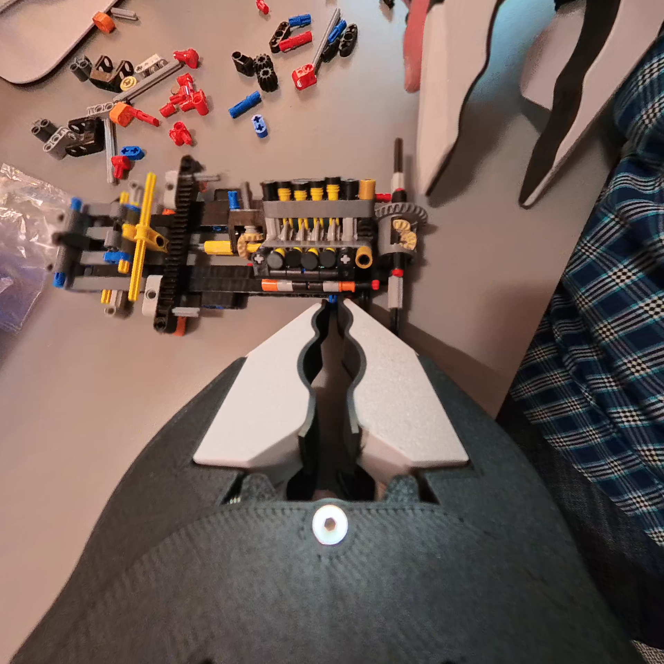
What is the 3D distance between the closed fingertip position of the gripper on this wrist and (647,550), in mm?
240

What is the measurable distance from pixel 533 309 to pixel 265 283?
0.137 metres

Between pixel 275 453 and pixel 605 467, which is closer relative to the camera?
pixel 275 453

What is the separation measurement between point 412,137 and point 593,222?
10.9 centimetres

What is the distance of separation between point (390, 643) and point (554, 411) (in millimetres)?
217

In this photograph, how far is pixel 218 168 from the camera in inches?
7.23

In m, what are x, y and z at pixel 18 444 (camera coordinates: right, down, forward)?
(-0.178, 0.064, 0.159)

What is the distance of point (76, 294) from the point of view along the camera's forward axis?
17.6cm

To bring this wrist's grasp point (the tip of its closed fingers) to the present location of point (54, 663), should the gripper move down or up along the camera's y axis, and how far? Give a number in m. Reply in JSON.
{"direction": "down", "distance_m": 0.059}

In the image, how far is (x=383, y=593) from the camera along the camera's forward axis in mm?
42

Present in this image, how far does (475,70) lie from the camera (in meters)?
0.109

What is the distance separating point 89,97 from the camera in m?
0.211

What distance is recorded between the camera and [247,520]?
0.050 meters

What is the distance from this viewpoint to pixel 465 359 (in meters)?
0.140

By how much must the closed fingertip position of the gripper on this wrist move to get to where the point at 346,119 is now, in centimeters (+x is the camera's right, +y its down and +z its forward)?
(0.9, -12.1, 2.8)

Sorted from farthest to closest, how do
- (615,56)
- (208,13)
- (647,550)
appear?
(208,13) → (647,550) → (615,56)

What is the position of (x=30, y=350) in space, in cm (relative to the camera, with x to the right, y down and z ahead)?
(-18.5, 1.1, 17.1)

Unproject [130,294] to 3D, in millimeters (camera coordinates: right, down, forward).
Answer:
(-105, -20, 145)

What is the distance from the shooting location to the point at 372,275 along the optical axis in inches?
5.58

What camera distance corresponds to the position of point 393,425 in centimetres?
7.1

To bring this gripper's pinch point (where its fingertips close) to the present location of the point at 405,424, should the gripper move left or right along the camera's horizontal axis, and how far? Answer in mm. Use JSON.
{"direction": "right", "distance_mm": 19}

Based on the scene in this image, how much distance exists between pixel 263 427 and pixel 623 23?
0.188 metres

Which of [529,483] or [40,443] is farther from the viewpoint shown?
[40,443]

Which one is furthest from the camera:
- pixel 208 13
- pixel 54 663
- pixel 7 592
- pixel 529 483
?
pixel 208 13

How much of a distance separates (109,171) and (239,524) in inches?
9.43

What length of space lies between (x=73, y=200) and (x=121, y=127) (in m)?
0.082

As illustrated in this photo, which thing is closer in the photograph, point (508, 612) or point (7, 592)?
point (508, 612)
